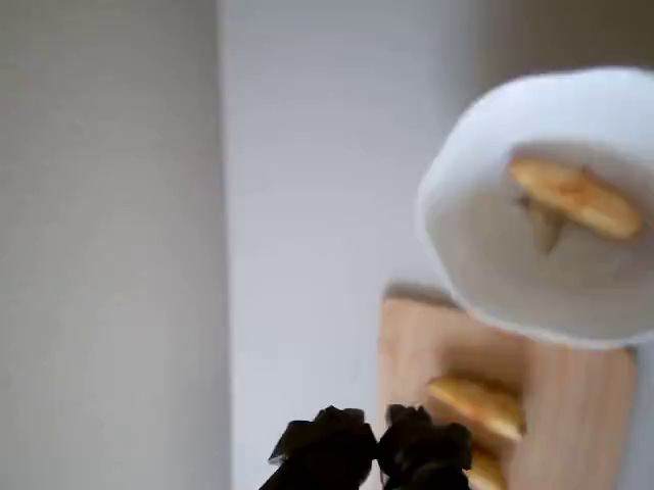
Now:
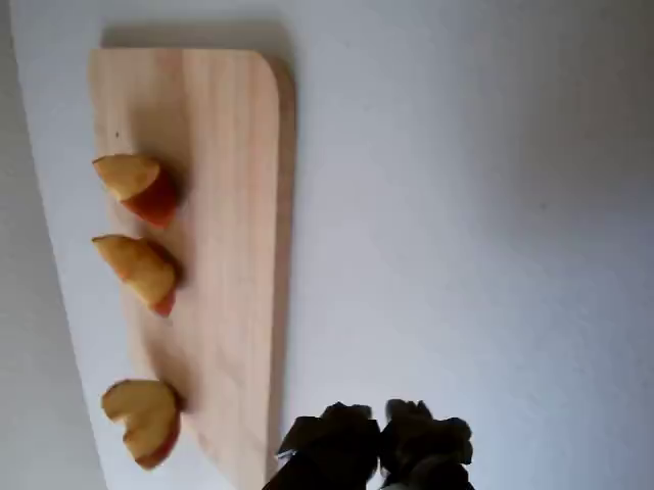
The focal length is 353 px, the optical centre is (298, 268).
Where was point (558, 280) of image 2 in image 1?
out of view
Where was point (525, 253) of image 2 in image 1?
out of view
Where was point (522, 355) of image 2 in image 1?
out of view
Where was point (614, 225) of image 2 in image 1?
out of view
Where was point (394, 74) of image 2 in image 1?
out of view
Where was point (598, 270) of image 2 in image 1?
out of view
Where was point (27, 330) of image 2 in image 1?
[204, 452]
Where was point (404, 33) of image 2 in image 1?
out of view
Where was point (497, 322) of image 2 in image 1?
out of view
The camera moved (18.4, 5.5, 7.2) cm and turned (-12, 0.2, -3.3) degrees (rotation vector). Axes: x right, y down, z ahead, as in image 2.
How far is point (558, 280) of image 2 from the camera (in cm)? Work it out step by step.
Match in image 1: out of view, so can't triangulate
Depth by eye ~ 7.1 cm
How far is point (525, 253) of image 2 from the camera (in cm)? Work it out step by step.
Match in image 1: out of view, so can't triangulate
Depth by eye ~ 7.4 cm
